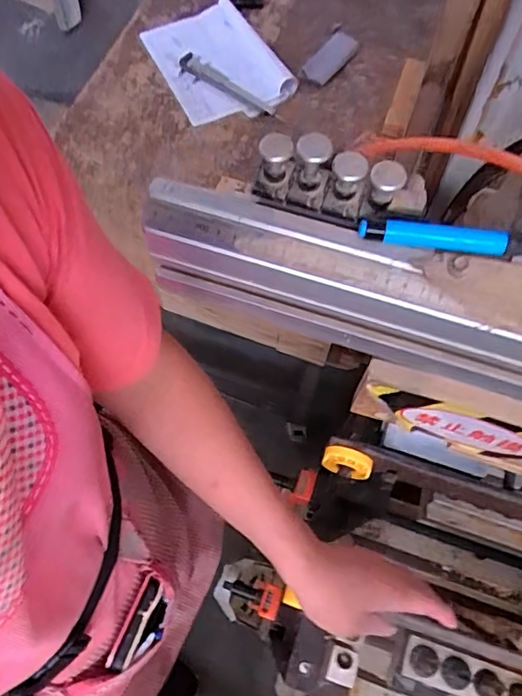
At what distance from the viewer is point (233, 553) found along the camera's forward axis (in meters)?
1.087

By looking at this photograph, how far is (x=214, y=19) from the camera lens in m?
1.009

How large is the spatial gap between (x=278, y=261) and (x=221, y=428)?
0.172 meters

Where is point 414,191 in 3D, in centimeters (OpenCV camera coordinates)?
(9.0, -9.2, 31.5)

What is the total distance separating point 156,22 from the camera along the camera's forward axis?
1.001m

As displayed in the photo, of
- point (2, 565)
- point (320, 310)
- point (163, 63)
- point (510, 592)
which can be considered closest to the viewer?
point (2, 565)

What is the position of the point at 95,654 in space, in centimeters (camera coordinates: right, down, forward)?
(-14.1, 26.2, 42.9)

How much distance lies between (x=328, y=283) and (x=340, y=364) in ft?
1.840

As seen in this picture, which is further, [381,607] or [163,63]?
[163,63]

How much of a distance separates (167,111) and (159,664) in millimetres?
916

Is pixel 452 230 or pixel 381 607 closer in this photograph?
pixel 452 230

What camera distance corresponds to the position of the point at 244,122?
1005 millimetres

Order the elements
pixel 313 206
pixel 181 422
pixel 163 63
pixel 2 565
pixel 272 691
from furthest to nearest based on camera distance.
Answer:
pixel 272 691 → pixel 163 63 → pixel 181 422 → pixel 313 206 → pixel 2 565

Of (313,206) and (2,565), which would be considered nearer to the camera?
(2,565)

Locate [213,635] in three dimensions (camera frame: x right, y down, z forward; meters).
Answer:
(-0.117, 0.703, 1.237)

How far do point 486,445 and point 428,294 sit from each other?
0.197m

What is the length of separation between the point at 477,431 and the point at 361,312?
16.9 centimetres

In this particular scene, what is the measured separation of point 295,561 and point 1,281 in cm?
31.6

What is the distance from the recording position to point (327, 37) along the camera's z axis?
3.896 feet

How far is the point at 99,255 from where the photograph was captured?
11.76 inches

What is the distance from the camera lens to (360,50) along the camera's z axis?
1168 mm

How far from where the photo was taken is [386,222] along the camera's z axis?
11.40 inches

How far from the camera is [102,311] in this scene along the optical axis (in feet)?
1.052
